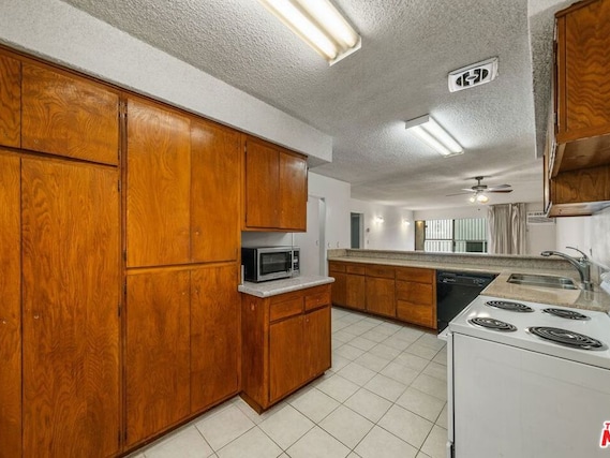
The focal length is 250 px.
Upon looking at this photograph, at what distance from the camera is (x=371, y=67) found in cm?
171

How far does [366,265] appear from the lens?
4.18 meters

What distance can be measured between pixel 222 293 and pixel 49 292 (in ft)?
3.19

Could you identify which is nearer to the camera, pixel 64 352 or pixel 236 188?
pixel 64 352

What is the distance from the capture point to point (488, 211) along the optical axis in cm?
810

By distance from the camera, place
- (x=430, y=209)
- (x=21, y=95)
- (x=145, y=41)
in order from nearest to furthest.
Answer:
1. (x=21, y=95)
2. (x=145, y=41)
3. (x=430, y=209)

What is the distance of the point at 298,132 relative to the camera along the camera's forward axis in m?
2.53

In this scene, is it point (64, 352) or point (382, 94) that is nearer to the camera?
point (64, 352)

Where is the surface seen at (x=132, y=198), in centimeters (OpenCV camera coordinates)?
(-107, -19, 157)

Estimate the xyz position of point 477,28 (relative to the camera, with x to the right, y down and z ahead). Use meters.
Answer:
(0.97, -1.12, 1.37)

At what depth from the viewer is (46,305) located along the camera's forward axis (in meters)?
1.30

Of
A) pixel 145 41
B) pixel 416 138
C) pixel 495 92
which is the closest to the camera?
pixel 145 41

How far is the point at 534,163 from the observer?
3.87 m

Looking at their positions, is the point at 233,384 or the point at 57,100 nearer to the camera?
the point at 57,100

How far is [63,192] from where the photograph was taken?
53.1 inches

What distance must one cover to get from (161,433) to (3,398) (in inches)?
34.4

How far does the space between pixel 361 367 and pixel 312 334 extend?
0.76m

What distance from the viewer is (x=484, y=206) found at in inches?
326

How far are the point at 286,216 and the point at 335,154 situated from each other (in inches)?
59.3

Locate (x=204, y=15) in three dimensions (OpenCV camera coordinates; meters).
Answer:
(-0.54, -1.14, 1.35)

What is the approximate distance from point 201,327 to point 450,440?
164cm

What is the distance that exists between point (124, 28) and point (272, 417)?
2.71m

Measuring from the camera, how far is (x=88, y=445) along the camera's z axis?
141cm
